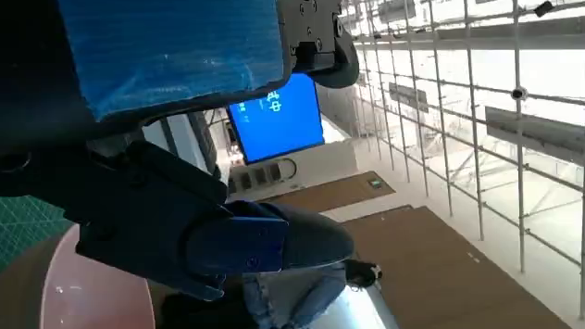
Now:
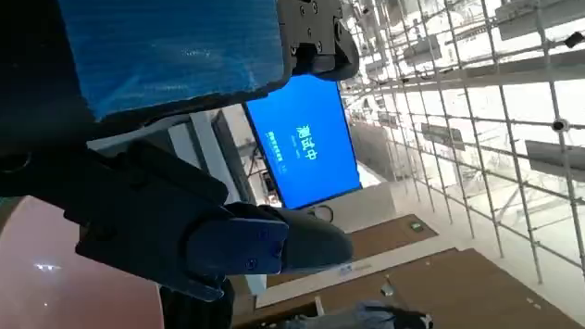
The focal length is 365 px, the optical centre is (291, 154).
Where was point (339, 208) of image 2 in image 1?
[301, 162]
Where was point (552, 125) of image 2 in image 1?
[511, 93]
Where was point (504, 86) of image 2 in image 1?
[473, 51]
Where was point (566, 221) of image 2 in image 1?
[512, 184]
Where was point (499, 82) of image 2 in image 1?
[468, 46]
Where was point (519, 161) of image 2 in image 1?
[477, 126]
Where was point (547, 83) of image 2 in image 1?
[513, 51]
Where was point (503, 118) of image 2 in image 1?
[467, 82]
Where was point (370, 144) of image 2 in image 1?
[338, 100]
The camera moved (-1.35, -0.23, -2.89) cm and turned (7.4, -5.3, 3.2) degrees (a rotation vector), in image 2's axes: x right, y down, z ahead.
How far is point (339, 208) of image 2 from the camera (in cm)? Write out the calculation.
Same point in image 1: (301, 162)
Lens distortion: small
Without the rotation = (301, 162) rotated by (-7.4, 5.3, -3.2) degrees = (337, 208)
Disparity in x = 337 − 339 = -2 px, too small to triangulate
Estimated depth ≈ 489.0 cm
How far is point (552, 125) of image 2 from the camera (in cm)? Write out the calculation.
Same point in image 1: (511, 93)
Lens distortion: small
Without the rotation = (511, 93) rotated by (-7.4, 5.3, -3.2) degrees = (553, 125)
Disparity in x = 553 − 552 = 1 px, too small to triangulate
Estimated depth ≈ 276.2 cm
